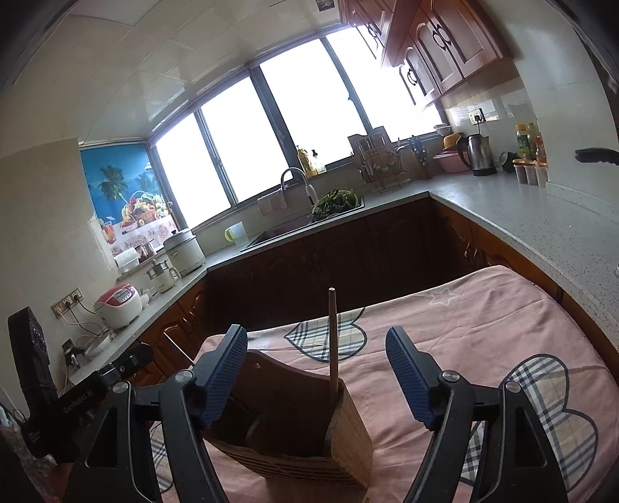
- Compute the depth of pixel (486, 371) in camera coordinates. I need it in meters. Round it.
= 0.2
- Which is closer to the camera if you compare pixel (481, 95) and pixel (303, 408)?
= pixel (303, 408)
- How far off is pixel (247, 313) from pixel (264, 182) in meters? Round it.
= 1.1
